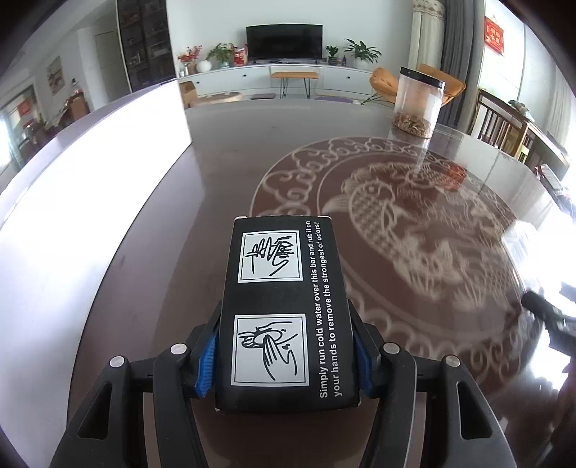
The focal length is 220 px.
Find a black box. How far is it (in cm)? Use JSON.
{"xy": [284, 338], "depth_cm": 8.4}
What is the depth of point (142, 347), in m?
0.11
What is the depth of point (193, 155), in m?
0.25
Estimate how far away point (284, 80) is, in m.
1.99
